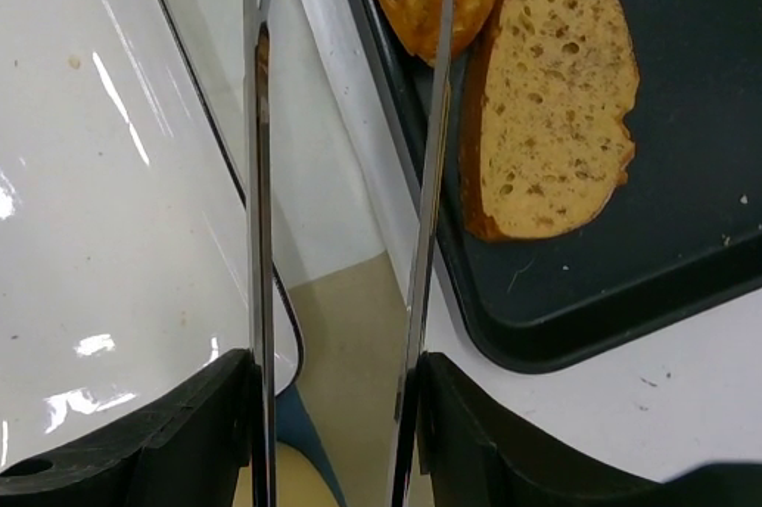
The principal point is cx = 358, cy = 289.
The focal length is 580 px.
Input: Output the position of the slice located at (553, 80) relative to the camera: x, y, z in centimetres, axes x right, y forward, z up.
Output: (7.8, 23.1, 8.4)
